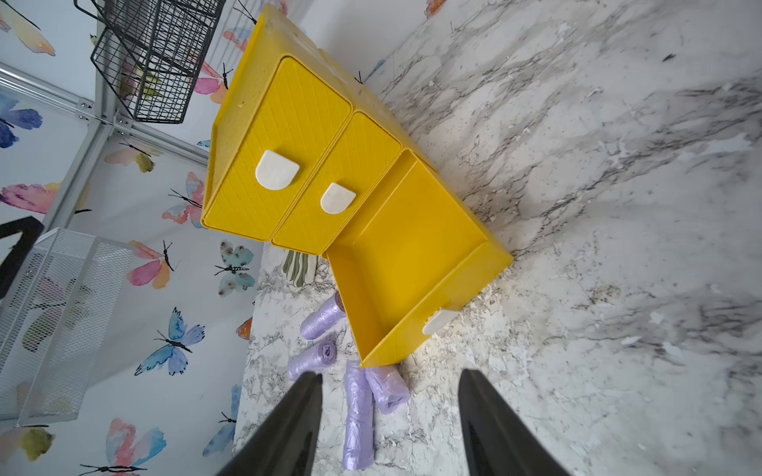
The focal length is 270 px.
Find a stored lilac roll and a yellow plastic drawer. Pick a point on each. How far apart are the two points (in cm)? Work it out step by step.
Stored lilac roll: pixel (358, 440), depth ≈ 31.1 cm
Yellow plastic drawer: pixel (366, 149), depth ≈ 28.8 cm
Offset in the image plane ≈ 31.0 cm
Depth offset = 31.1 − 28.8 = 2.3 cm
Straight-line distance = √(offset in the image plane² + depth offset²) = √(31.0² + 2.3²) = 31.1 cm
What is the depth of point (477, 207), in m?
0.309
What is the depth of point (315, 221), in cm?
33.1
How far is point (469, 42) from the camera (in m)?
0.384
